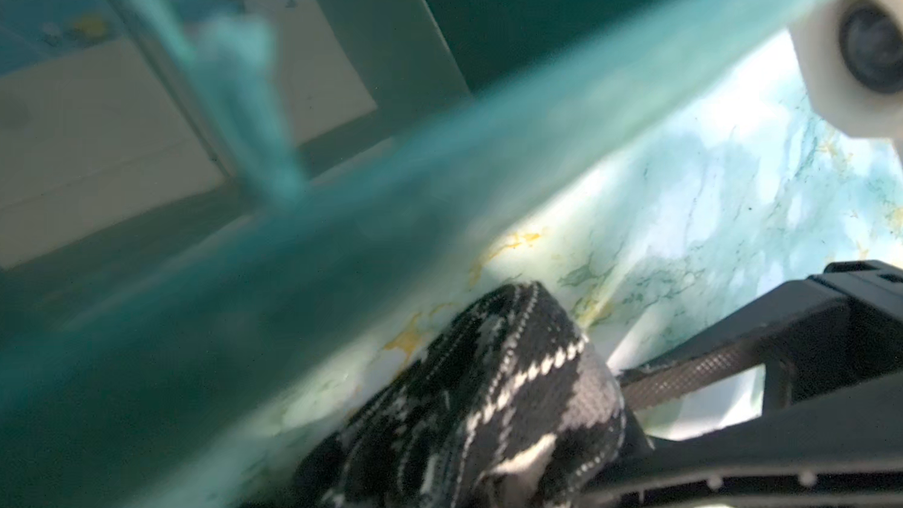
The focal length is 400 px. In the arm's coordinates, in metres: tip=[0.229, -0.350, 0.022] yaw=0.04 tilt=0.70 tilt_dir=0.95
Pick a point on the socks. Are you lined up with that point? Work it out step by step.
Socks: pixel (486, 421)
Spot straight below the gripper: (464, 474)
Offset right in the image ≈ -0.009 m (measured parallel to the ground, though from here the point appears right of the landing spot)
Offset up in the image ≈ 0.021 m
Image right, in the arm's axes = (cos(yaw), sin(yaw)) = (cos(0.04), sin(0.04)) = (0.999, 0.040)
Image up, in the arm's axes = (-sin(yaw), cos(yaw)) = (-0.040, 0.999)
Move = offset right * image right + offset up * image up = -0.009 * (0.999, 0.040) + 0.021 * (-0.040, 0.999) = (-0.010, 0.021) m
Target = tip + move = (0.229, -0.350) + (-0.010, 0.021) = (0.219, -0.329) m
Distance to move = sqrt((-0.010)^2 + 0.021^2) = 0.023 m
Lined up (within 0.02 m)? 0.023 >= 0.02, so no
